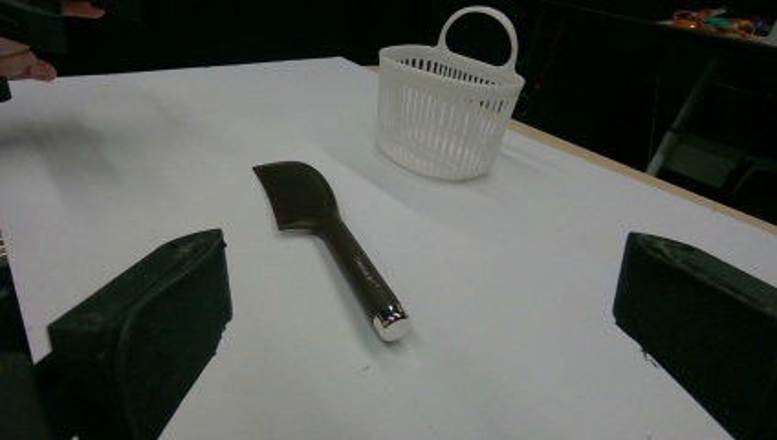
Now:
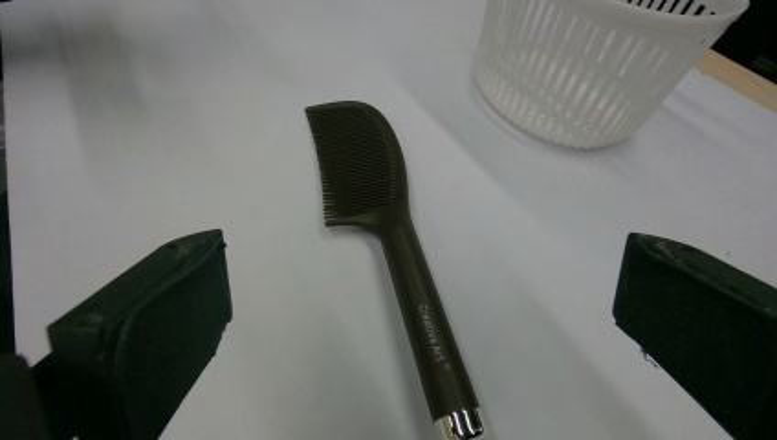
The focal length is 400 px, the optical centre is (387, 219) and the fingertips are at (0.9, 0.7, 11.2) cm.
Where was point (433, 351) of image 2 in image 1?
[367, 279]
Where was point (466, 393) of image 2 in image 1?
[390, 297]
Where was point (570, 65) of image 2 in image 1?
[434, 131]
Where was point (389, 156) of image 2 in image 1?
[319, 186]
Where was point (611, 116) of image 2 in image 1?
[467, 157]
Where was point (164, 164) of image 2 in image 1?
[138, 205]
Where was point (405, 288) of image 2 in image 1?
[342, 253]
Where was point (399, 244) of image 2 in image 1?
[335, 231]
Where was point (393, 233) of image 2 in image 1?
[329, 227]
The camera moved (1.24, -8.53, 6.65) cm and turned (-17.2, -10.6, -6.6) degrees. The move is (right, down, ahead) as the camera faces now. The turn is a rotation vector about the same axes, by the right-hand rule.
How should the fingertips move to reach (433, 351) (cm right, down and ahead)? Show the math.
In image 1: (367, 279)
Lens distortion: small
Corrected for the turn = (367, 279) rotated by (17.2, 10.6, 6.6) degrees = (442, 160)
Parallax in y = 160 - 351 = -191 px
Pixels from centre = 160 - 219 = -59 px
Depth = (focal length · move down - pixels from centre · move ahead) / parallax = (400 · (-8.53) - (-59) · 6.65) / (-191) = (-3412 - (-392.35)) / (-191) = -3019.65 / (-191) = 15.8 cm
Right of the camera = (x - centre x) · depth / focal length = (433 - 387) · 15.8 / 400 = 1.8 cm
Down from the camera = (y - centre y) · depth / focal length = (351 - 219) · 15.8 / 400 = 5.2 cm
Offset = (right, down, depth) - fingertips = (1.8, 5.2, 15.8) - (0.9, 0.7, 11.2) = (0.9, 4.5, 4.6) cm
Would the fingertips close on that exact spot? no
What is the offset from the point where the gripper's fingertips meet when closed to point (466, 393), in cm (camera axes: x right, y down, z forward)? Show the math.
In image 1: (390, 297)
Lens distortion: small
Corrected for the turn = (390, 297) rotated by (17.2, 10.6, 6.6) degrees = (463, 180)
Parallax in y = 180 - 393 = -213 px
Pixels from centre = 180 - 219 = -39 px
Depth = (focal length · move down - pixels from centre · move ahead) / parallax = (400 · (-8.53) - (-39) · 6.65) / (-213) = (-3412 - (-259.35)) / (-213) = -3152.65 / (-213) = 14.8 cm
Right of the camera = (x - centre x) · depth / focal length = (466 - 387) · 14.8 / 400 = 2.9 cm
Down from the camera = (y - centre y) · depth / focal length = (393 - 219) · 14.8 / 400 = 6.4 cm
Offset = (right, down, depth) - fingertips = (2.9, 6.4, 14.8) - (0.9, 0.7, 11.2) = (2.0, 5.7, 3.6) cm
Would the fingertips close on that exact spot? no
